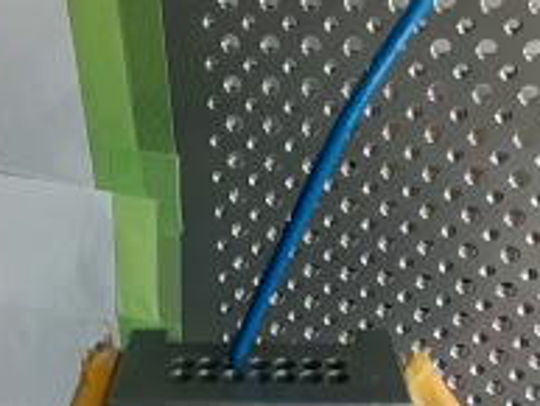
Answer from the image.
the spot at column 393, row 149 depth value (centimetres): 41.4
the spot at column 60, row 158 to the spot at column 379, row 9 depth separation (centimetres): 7.7
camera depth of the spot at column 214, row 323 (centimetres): 48.4
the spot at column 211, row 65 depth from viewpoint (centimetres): 42.4
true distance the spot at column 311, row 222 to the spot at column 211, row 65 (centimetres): 9.5
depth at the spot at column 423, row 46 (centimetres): 39.1
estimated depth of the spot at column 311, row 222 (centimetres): 44.2
